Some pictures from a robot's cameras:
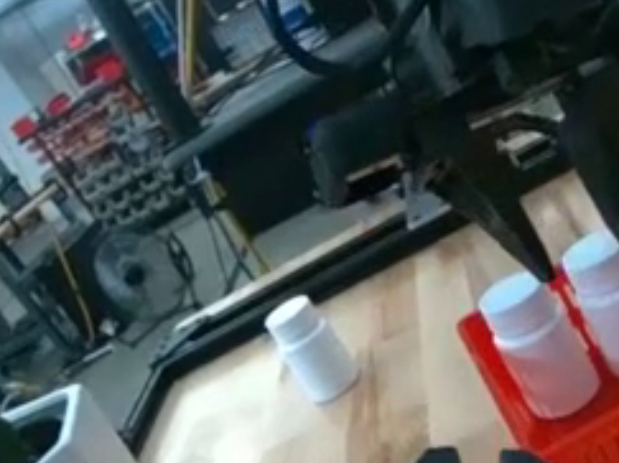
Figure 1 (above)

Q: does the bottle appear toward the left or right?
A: right
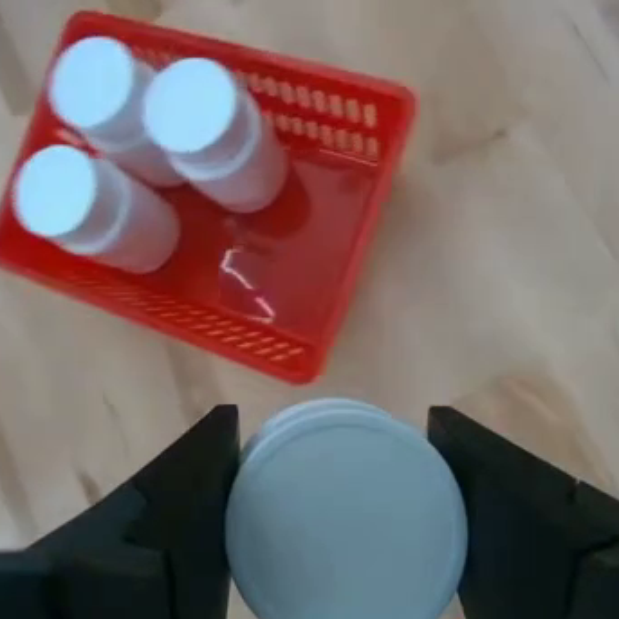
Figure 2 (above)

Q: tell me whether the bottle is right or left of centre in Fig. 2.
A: left
